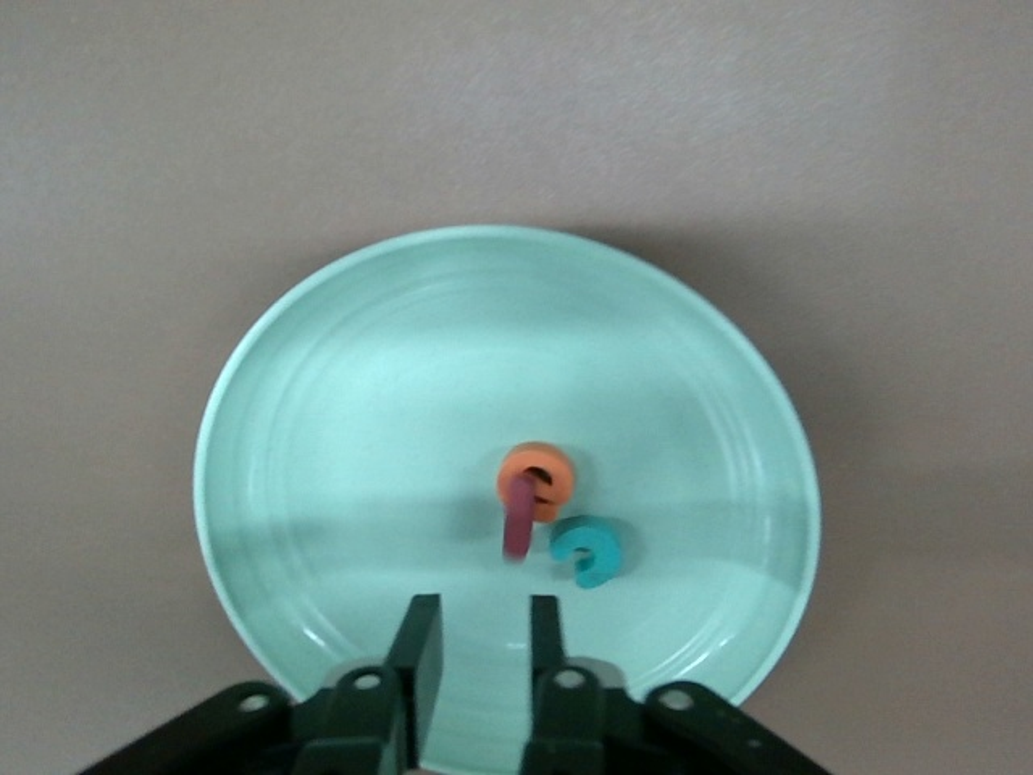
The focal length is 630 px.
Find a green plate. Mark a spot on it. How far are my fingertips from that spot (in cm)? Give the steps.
Where the fingertips would meet: at (482, 631), depth ≈ 16.4 cm
Green plate: at (325, 406), depth ≈ 20.6 cm
Forward = object depth - fingertip depth = 20.6 - 16.4 = 4.2 cm
Right of the fingertips ≈ -5.4 cm
Down from the fingertips ≈ -5.8 cm
Total distance = √(forward² + right² + down²) = √(4.2² + (-5.4)² + (-5.8)²) = 9.0 cm
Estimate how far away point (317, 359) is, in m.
0.198
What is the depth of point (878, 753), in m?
0.240
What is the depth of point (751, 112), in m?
0.176
